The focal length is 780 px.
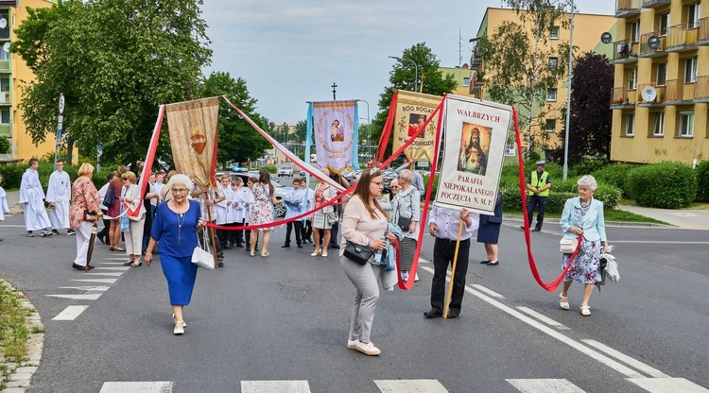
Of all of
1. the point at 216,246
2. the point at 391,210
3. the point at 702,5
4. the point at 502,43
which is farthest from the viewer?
the point at 502,43

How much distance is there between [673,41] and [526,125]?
52.0 ft

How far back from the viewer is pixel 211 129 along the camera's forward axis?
1179 cm

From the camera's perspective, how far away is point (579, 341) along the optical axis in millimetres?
8242

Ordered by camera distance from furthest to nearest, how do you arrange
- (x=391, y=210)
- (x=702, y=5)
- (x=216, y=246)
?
(x=702, y=5) → (x=216, y=246) → (x=391, y=210)

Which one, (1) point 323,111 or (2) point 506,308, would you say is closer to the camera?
(2) point 506,308

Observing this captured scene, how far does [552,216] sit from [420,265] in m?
15.5

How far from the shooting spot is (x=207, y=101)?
11.7 m

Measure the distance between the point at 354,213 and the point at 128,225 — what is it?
8.27m

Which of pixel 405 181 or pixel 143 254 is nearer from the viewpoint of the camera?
pixel 405 181

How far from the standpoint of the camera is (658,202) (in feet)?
104

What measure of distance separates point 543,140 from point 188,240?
50.6 metres

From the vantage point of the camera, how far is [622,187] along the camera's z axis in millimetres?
35312

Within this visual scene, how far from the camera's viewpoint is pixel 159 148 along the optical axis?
44.9 meters

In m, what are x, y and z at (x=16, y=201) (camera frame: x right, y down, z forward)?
(-14.21, 0.22, 33.00)

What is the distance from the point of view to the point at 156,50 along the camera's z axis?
4203cm

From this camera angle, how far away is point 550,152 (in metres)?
55.0

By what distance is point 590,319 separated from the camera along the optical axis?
9.58 meters

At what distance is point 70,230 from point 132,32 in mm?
24590

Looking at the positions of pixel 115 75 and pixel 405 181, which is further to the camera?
pixel 115 75

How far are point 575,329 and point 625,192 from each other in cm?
2753

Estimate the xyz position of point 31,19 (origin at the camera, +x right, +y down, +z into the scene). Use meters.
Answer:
(-22.27, -12.23, 54.12)

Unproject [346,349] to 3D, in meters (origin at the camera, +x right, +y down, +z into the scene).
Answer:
(-0.08, 1.51, 7.74)
